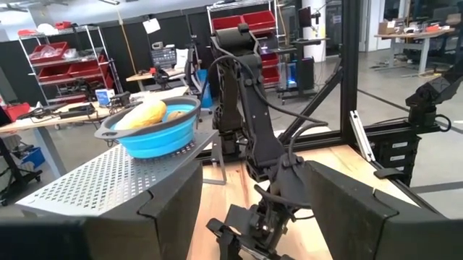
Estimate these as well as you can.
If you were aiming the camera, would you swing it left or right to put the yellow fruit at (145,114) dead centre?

Left.

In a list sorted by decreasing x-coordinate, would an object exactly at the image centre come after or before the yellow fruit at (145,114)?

Before.

